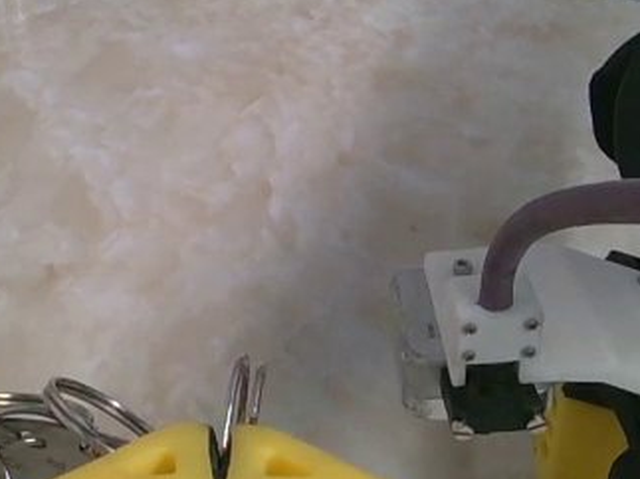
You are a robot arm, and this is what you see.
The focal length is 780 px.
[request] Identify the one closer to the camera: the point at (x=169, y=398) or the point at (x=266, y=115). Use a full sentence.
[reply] Between the point at (x=169, y=398) and the point at (x=266, y=115), the one that comes first in depth is the point at (x=169, y=398).
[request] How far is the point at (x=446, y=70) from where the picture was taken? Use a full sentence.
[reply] The depth at the point at (x=446, y=70) is 0.497 m.
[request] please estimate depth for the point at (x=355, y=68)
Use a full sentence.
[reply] From where the picture was taken, the point at (x=355, y=68) is about 0.488 m away.
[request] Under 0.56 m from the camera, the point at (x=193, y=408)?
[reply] Yes.
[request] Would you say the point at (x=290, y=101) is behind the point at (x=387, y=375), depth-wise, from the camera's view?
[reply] Yes.
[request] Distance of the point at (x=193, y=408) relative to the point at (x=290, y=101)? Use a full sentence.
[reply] Measured point to point, the point at (x=290, y=101) and the point at (x=193, y=408) are 0.209 m apart.
